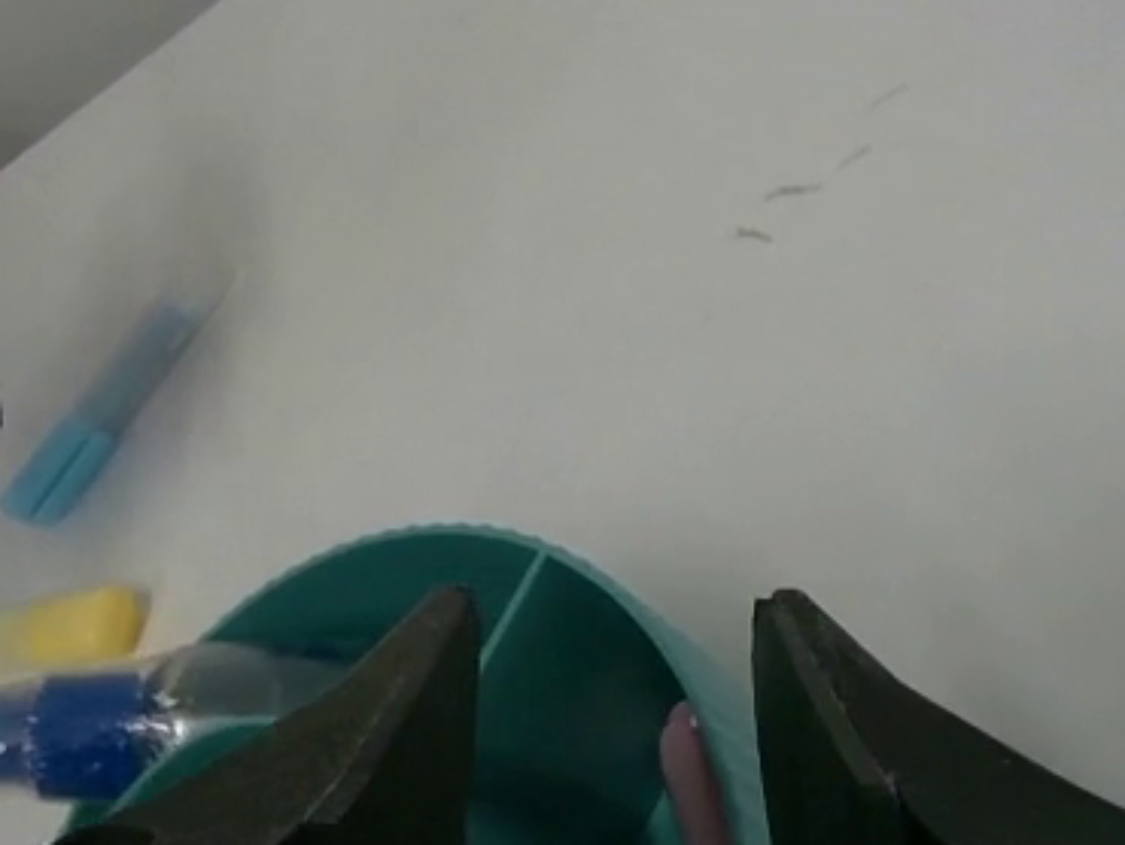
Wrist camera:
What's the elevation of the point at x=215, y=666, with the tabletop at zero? 3.9 inches
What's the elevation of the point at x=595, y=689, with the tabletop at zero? 2.7 inches
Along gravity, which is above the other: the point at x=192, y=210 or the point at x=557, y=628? the point at x=557, y=628
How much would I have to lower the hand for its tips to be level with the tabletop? 4.9 inches
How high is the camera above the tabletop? 9.6 inches
